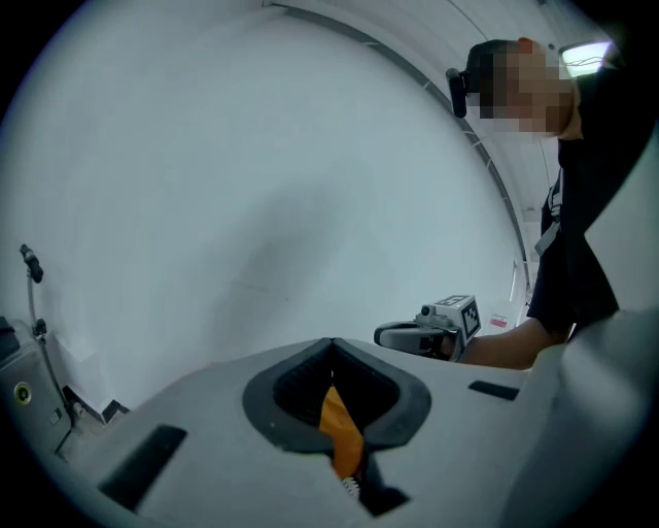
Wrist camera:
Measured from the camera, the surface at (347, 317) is 56.1cm away.
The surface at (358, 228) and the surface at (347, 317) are 33.8cm apart.
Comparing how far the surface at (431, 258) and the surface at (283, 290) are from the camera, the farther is the surface at (431, 258).
